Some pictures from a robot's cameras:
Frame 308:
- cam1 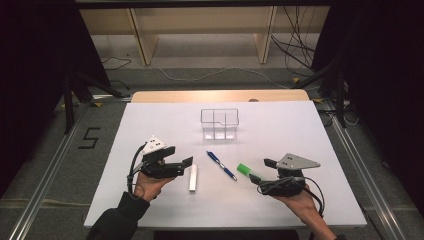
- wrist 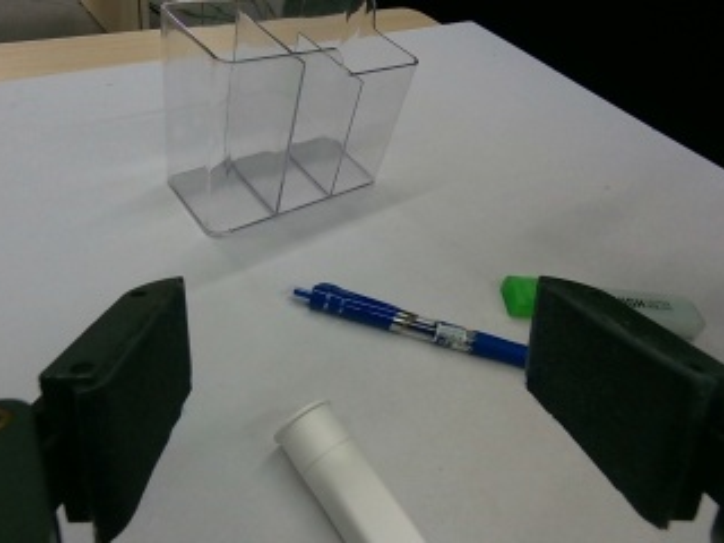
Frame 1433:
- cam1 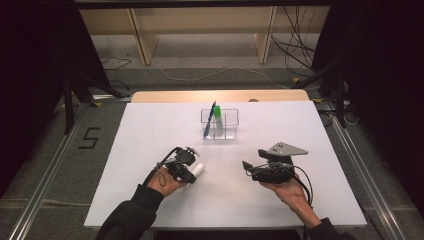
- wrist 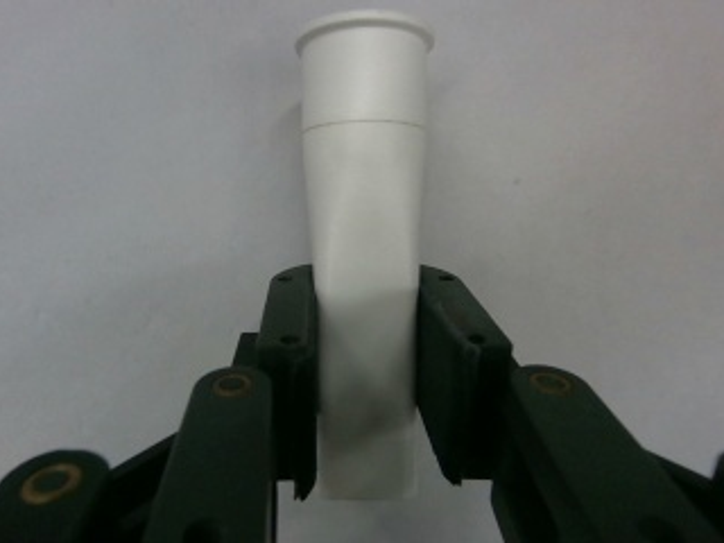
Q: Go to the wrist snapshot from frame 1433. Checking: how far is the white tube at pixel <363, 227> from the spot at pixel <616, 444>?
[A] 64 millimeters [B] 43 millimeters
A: B
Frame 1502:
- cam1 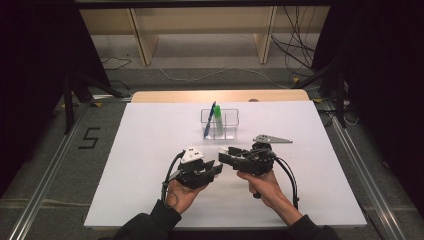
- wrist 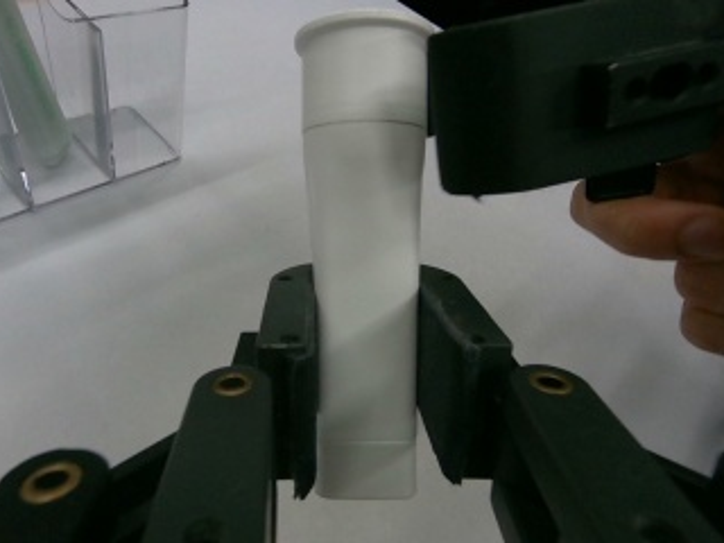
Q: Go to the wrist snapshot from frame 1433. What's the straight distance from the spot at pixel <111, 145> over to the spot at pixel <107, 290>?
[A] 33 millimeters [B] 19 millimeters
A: A
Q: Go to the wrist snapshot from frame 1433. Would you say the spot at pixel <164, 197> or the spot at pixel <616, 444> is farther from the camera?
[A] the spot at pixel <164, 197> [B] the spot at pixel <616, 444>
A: A
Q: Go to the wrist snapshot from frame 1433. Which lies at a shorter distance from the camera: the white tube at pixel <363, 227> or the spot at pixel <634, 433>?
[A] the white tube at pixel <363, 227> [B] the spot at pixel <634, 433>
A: A
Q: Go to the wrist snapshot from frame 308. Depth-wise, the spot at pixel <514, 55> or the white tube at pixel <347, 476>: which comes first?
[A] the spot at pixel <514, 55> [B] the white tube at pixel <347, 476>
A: B
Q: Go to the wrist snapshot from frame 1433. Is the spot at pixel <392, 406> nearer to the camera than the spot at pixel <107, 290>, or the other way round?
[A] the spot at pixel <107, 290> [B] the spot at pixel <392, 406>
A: B
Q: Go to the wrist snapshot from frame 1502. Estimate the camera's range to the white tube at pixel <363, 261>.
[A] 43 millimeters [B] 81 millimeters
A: B
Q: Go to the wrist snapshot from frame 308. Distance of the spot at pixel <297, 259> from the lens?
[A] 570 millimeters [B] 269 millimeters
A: B
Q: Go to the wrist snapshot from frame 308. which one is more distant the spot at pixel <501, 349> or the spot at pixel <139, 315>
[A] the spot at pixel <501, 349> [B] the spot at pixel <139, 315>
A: A
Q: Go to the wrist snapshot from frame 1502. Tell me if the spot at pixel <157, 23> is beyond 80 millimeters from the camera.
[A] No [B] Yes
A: B
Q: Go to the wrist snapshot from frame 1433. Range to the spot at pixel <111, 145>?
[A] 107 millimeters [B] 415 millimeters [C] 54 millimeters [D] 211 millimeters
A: A
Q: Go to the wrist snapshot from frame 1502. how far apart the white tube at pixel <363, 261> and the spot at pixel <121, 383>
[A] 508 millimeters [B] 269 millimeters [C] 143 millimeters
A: C
